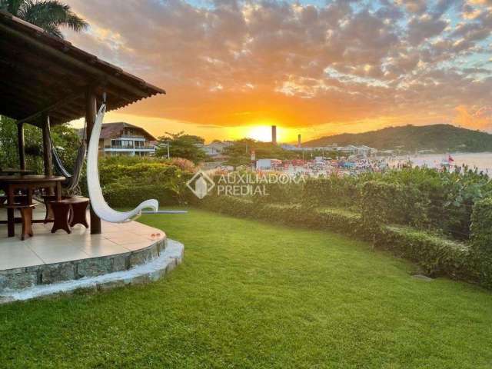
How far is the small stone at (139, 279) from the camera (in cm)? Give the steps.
Opposite edges: (132, 281), (149, 279)
Actual span ≈ 21.8 cm
Apparent span = sqrt((149 - 132)^2 + (281 - 279)^2) = 17 px
Focal length ≈ 340 px
Depth = focal length * actual span / apparent span = 340 * 21.8 / 17 = 436.0 cm
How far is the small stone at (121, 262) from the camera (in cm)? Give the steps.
Opposite edges: (122, 254), (122, 270)
Actual span ≈ 21.0 cm
Apparent span = 270 - 254 = 16 px
Depth = focal length * actual span / apparent span = 340 * 21.0 / 16 = 446.2 cm
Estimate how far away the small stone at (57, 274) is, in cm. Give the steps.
Opposite edges: (41, 274), (75, 270)
Actual span ≈ 39.2 cm
Apparent span = sqrt((75 - 41)^2 + (274 - 270)^2) = 34 px
Depth = focal length * actual span / apparent span = 340 * 39.2 / 34 = 392.0 cm
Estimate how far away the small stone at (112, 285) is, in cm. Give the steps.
Opposite edges: (96, 287), (123, 282)
Actual span ≈ 32.7 cm
Apparent span = sqrt((123 - 96)^2 + (287 - 282)^2) = 27 px
Depth = focal length * actual span / apparent span = 340 * 32.7 / 27 = 411.8 cm
